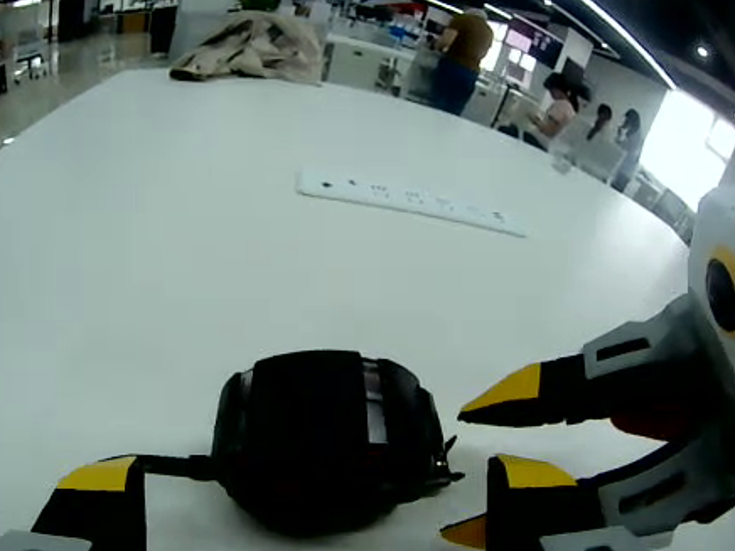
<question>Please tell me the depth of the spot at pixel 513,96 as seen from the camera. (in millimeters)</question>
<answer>About 3082 mm.</answer>
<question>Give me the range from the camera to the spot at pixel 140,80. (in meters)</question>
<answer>0.569 m or so.</answer>
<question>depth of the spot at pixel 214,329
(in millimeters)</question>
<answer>The depth is 203 mm.</answer>
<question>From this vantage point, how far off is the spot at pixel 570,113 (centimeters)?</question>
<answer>Maybe 241.8 cm.</answer>
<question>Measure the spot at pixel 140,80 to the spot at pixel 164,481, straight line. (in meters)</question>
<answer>About 0.786 m apart.</answer>
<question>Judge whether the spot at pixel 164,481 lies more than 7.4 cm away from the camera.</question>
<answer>Yes</answer>
